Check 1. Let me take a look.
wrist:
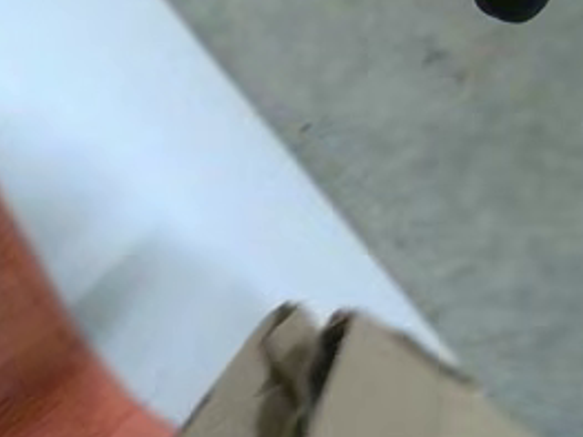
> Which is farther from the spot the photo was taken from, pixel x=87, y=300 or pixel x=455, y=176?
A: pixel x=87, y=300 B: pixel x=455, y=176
B: pixel x=455, y=176
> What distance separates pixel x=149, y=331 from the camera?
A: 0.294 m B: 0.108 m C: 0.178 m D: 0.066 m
A: 0.294 m
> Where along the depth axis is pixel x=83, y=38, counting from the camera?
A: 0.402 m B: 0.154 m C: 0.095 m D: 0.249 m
A: 0.402 m
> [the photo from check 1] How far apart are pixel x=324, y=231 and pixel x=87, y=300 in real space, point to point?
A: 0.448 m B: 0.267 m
B: 0.267 m
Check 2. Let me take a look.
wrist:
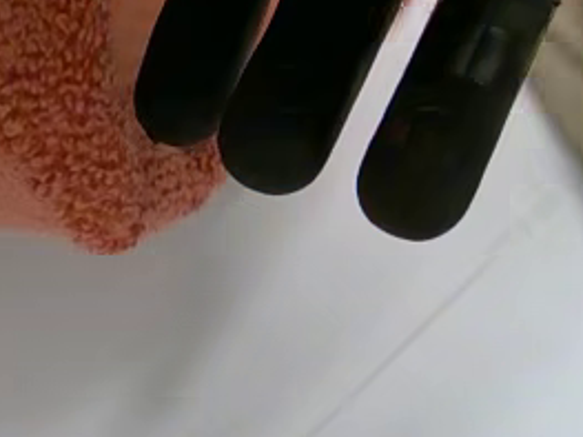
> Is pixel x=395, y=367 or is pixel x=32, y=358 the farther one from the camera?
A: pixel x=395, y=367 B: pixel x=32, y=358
A: pixel x=395, y=367
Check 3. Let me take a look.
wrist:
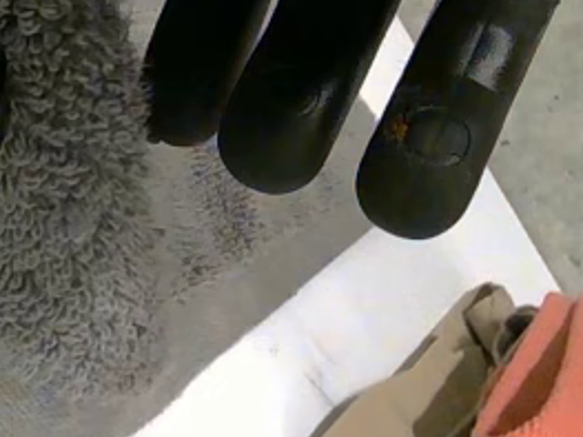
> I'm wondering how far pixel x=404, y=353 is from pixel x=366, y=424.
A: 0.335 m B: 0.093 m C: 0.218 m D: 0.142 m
B: 0.093 m
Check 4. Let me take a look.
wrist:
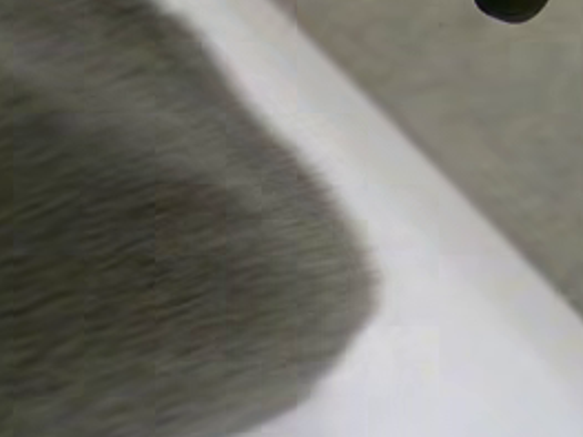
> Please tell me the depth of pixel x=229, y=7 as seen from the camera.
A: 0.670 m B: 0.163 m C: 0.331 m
A: 0.670 m
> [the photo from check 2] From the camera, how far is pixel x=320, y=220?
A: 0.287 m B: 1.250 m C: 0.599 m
A: 0.287 m
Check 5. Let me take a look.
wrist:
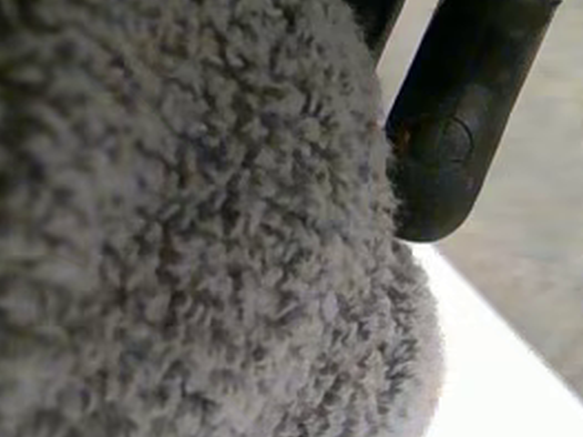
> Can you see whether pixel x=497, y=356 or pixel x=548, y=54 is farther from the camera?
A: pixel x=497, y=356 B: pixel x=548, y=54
B: pixel x=548, y=54
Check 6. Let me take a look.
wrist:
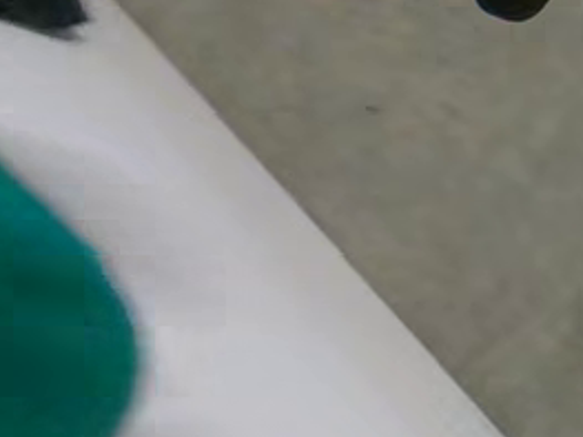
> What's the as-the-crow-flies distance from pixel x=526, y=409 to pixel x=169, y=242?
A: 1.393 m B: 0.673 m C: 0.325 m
C: 0.325 m
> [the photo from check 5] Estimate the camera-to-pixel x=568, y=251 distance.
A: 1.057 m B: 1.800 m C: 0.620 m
C: 0.620 m
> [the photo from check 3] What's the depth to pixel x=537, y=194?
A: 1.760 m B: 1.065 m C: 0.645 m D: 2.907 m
C: 0.645 m
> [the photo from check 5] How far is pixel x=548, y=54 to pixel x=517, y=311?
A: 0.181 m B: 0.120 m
A: 0.181 m
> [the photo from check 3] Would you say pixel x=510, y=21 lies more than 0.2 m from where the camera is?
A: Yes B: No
B: No
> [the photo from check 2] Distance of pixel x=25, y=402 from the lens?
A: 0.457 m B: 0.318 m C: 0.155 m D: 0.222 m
D: 0.222 m
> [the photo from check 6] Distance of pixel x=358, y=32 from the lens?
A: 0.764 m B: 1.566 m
A: 0.764 m
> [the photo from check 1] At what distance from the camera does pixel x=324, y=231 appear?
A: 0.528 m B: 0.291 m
A: 0.528 m
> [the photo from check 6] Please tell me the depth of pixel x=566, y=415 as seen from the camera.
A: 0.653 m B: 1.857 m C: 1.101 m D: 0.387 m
A: 0.653 m
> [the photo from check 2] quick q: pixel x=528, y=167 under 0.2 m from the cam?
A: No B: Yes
A: No
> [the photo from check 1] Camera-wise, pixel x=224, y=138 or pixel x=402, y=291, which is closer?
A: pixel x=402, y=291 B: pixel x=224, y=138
B: pixel x=224, y=138
